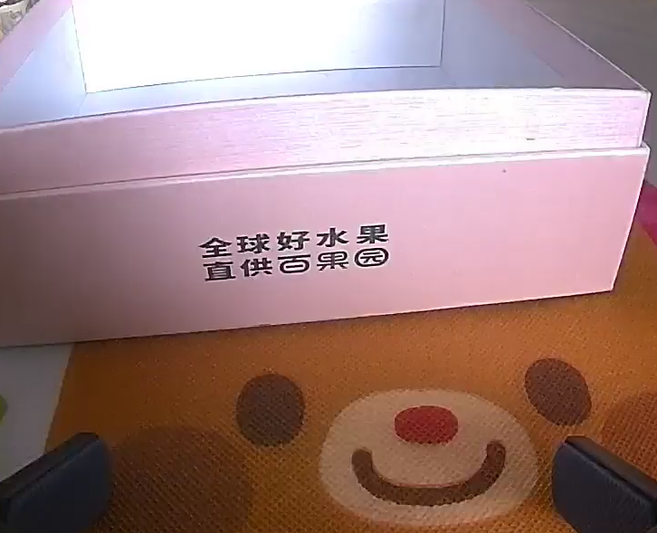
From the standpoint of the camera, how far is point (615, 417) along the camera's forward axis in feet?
0.530

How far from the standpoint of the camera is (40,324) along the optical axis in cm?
18.0

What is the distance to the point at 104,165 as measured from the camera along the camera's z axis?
0.515 ft

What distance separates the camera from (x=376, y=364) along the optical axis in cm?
18.0

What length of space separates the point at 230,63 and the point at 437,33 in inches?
4.28

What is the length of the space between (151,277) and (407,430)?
0.254ft

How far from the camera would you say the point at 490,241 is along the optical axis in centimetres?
18.3

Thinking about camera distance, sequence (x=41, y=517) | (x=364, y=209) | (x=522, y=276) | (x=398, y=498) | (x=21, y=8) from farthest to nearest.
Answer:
(x=21, y=8), (x=522, y=276), (x=364, y=209), (x=398, y=498), (x=41, y=517)

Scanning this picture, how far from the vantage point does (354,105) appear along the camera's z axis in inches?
6.19

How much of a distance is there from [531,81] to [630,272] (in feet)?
0.259

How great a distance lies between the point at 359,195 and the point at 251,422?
0.063 m

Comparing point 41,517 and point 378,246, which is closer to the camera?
point 41,517

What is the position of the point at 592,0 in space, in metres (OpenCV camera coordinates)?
(0.360, -0.366, 0.825)

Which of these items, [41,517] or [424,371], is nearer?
[41,517]

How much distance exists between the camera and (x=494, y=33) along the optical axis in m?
0.266

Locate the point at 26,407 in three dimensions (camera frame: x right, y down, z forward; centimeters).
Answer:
(-8.2, 3.8, 16.7)

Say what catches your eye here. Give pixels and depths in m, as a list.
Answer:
- pink box [285,216]: 0.170 m

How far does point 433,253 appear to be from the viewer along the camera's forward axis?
18.3cm
